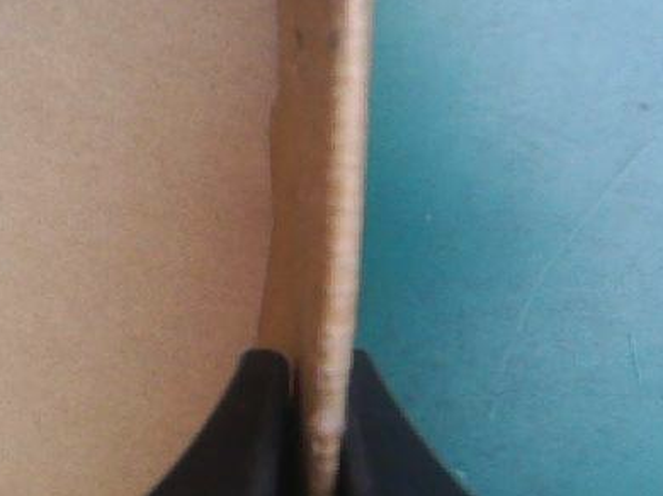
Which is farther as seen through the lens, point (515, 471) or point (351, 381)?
point (515, 471)

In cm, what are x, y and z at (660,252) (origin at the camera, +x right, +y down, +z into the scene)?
(7.3, 0.1, 19.3)

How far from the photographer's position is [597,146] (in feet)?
0.617

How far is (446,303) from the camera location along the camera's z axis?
19.8cm

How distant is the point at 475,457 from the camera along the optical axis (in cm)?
20.6

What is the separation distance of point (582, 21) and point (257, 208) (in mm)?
81

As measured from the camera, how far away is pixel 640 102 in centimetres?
18.5

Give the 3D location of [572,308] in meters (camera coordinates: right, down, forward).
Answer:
(0.055, 0.014, 0.197)

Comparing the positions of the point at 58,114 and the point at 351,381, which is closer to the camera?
the point at 351,381

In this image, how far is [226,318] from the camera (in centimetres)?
19.3

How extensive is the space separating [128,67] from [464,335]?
0.322 feet

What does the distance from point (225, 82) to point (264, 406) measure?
0.097m

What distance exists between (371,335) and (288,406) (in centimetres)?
9.7

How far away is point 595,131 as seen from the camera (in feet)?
0.614

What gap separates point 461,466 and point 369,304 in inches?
1.78

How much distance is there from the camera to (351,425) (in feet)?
0.319

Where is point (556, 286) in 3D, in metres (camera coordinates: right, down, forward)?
(0.051, 0.009, 0.196)

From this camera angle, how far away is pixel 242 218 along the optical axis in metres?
0.187

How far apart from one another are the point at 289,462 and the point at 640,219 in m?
0.118

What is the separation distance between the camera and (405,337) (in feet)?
0.656
